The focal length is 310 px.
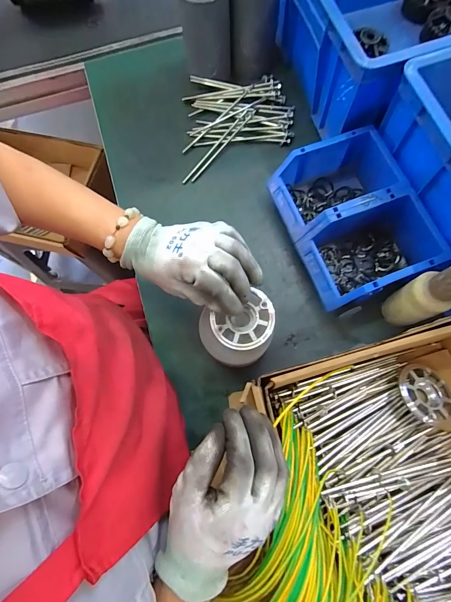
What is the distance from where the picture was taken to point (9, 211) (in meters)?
0.295

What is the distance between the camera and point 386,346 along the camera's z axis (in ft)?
1.043

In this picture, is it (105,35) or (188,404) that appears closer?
(188,404)

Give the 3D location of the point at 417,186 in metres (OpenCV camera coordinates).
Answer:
(0.243, -0.144, 0.392)

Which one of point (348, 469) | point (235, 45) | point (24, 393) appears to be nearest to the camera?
point (24, 393)

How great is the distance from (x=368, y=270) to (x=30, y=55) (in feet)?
2.397

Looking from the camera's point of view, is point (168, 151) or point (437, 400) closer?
point (437, 400)

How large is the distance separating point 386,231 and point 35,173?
44.4 cm

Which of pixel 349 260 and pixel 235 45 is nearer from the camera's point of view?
pixel 349 260

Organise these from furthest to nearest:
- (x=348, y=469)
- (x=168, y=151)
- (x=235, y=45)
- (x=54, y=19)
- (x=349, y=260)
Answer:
1. (x=54, y=19)
2. (x=235, y=45)
3. (x=168, y=151)
4. (x=349, y=260)
5. (x=348, y=469)

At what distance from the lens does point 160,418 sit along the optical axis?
0.996ft

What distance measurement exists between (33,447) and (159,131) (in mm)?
503

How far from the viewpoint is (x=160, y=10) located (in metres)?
0.608

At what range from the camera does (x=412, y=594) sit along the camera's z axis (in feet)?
0.970

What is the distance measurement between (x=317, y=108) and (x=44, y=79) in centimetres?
49.7

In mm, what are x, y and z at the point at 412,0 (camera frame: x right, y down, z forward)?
(322, -516, 541)

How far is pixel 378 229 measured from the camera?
0.451 metres

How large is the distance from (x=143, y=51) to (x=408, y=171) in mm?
533

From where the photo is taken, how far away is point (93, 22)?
25.19 inches

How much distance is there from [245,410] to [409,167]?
1.220ft

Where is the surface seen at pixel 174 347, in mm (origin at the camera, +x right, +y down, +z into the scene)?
(-69, 64, 419)

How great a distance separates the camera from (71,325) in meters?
0.231

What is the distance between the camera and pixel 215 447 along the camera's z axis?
0.807ft
